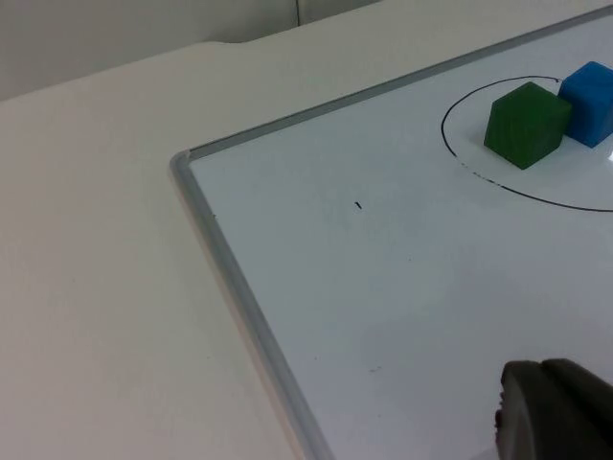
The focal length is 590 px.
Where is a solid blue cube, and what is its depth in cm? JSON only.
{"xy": [588, 88], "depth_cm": 53.2}
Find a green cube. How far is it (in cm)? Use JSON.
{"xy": [529, 119], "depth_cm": 51.4}
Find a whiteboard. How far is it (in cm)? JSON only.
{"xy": [395, 267], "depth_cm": 48.0}
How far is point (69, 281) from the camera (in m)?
0.491
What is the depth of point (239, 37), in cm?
76.2
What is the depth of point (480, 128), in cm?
58.6
